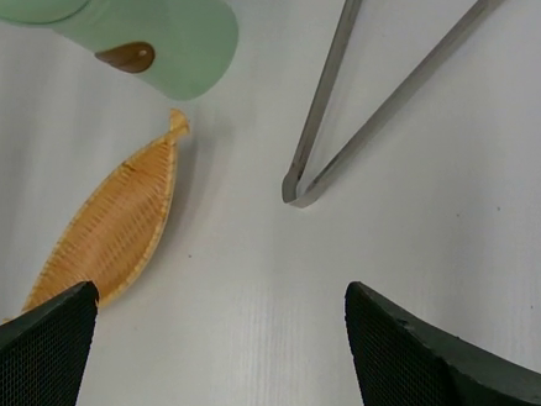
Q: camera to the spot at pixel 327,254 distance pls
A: 36.7 centimetres
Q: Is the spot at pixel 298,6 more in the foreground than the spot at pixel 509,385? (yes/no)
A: no
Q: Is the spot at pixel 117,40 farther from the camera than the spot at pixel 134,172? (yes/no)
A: no
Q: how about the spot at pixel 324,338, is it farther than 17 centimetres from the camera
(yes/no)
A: yes
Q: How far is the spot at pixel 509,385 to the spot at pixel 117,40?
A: 37.1 centimetres
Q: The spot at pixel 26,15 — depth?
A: 30.1 centimetres
